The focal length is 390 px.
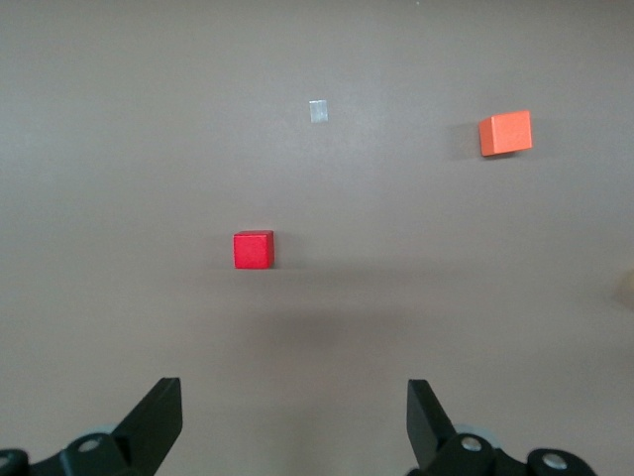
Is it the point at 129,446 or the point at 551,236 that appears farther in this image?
the point at 551,236

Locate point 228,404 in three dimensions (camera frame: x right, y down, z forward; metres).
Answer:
(-0.150, 0.265, 0.626)

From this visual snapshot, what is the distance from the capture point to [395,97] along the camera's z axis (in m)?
0.540

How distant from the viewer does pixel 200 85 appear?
1.806 ft

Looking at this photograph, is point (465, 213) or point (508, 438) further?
point (508, 438)

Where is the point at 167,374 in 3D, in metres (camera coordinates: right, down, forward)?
(-0.248, 0.215, 0.623)

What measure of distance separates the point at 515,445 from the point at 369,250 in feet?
1.306

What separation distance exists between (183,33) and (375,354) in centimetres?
55.2

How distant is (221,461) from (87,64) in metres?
0.657

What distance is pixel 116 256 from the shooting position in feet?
1.959

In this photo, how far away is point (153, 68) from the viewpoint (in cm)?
55.0

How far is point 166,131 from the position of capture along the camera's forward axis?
563 millimetres

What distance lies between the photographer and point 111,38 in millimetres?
547

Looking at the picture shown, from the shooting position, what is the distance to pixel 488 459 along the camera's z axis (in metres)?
0.098

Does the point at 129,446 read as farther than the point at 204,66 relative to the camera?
No

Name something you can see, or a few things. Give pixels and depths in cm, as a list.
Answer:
- red block (254, 251): 53.1 cm

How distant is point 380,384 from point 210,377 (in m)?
0.274

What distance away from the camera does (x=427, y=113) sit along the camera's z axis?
0.541m
